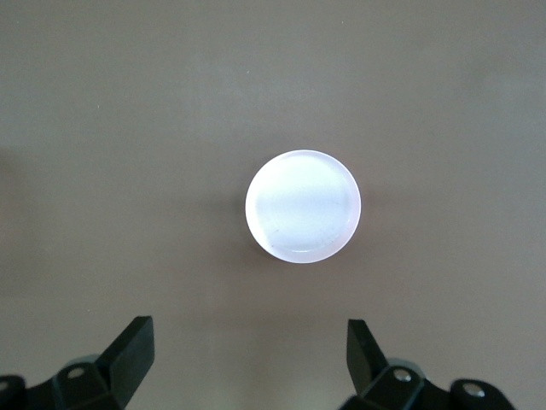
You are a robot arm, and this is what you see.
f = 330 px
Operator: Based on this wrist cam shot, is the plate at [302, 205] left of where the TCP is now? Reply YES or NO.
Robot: NO
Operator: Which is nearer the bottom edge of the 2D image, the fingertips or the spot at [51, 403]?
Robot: the spot at [51, 403]
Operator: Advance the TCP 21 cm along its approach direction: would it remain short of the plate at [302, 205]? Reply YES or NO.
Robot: YES
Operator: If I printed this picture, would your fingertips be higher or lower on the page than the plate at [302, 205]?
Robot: lower
